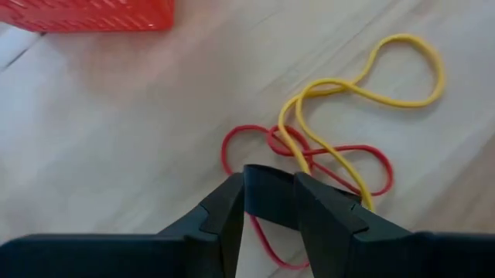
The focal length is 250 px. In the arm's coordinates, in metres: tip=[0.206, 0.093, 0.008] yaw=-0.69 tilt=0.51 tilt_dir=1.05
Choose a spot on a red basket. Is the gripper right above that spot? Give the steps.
Red basket: at (40, 15)
Spot straight below the gripper: (272, 184)
Offset right in the image ≈ -0.117 m
Offset up in the image ≈ 0.085 m
Image right, in the arm's axes = (cos(yaw), sin(yaw)) = (cos(-0.69), sin(-0.69)) = (0.771, -0.637)
Image up, in the arm's axes = (-sin(yaw), cos(yaw)) = (0.637, 0.771)
Move = offset right × image right + offset up × image up = -0.117 × (0.771, -0.637) + 0.085 × (0.637, 0.771) = (-0.036, 0.140) m
Target = tip + move = (0.206, 0.093) + (-0.036, 0.140) = (0.170, 0.233) m
Distance to move = √((-0.036)² + 0.140²) = 0.145 m
Lined up (within 0.02 m)? 0.145 ≥ 0.02, so no
